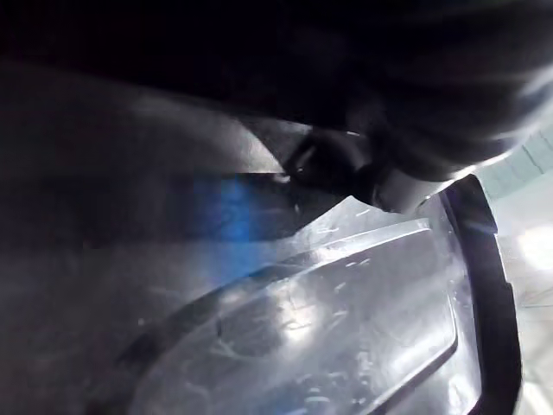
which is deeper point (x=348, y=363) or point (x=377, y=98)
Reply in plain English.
Point (x=348, y=363) is further.
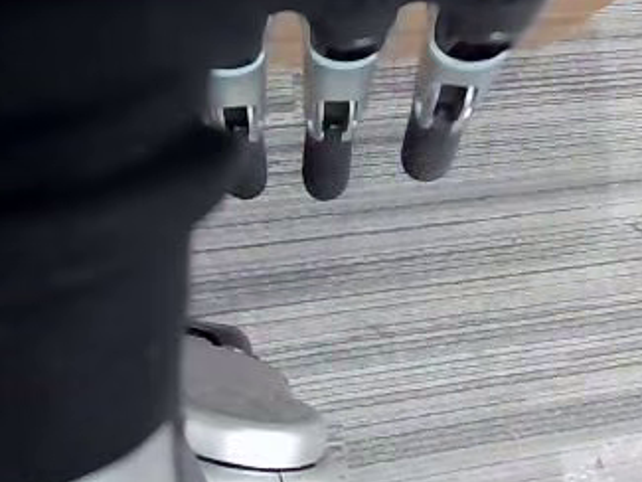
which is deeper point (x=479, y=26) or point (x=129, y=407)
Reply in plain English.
Point (x=479, y=26) is further.
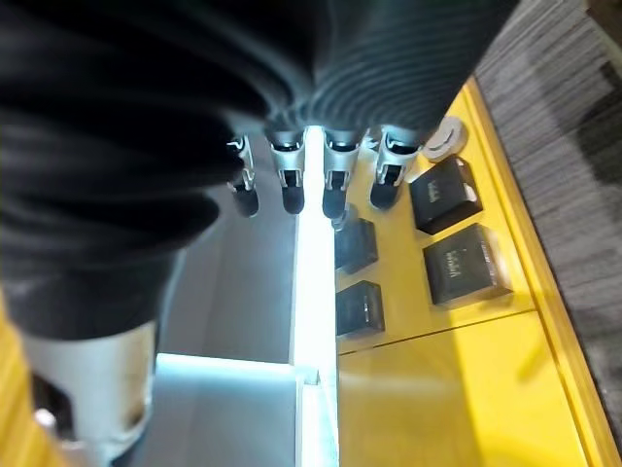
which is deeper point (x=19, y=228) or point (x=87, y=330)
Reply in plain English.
Point (x=87, y=330) is further.
